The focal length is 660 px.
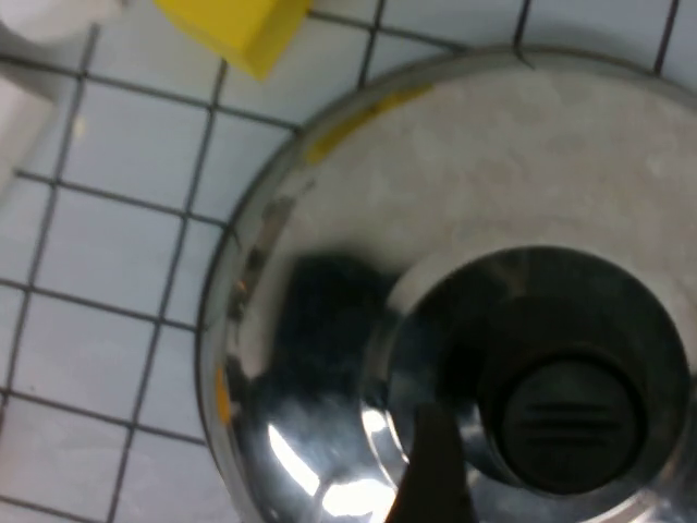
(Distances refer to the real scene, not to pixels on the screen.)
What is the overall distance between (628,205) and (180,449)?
180 millimetres

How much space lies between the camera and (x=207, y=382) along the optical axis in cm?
23.1

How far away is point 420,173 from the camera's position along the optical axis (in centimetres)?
20.3

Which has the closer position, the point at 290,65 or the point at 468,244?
the point at 468,244

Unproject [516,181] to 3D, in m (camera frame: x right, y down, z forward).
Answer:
(0.051, -0.028, 0.199)

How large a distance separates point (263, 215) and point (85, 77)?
8.9 cm

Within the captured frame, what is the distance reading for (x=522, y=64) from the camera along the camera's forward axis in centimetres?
21.6

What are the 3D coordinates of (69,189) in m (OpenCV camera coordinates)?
(-0.103, -0.032, 0.248)

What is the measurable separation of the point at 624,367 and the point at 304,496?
104mm

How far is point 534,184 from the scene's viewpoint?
0.652ft

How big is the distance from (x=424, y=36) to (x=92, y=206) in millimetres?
138

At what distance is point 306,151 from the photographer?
22.5 cm

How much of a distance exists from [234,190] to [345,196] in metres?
0.058

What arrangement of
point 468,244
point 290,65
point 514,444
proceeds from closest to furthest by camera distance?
point 514,444
point 468,244
point 290,65

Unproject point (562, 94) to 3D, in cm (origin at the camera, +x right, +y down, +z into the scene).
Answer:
(6.7, -5.6, 20.6)

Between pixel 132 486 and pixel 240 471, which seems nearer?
pixel 240 471

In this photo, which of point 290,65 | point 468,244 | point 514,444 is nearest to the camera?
point 514,444

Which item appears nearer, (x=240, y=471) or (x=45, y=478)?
(x=240, y=471)

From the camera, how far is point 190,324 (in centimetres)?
25.0

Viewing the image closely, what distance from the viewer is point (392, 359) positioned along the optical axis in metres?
0.199

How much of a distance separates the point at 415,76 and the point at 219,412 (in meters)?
0.132

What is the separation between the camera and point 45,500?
25.6 cm

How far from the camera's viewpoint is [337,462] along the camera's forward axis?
204 mm
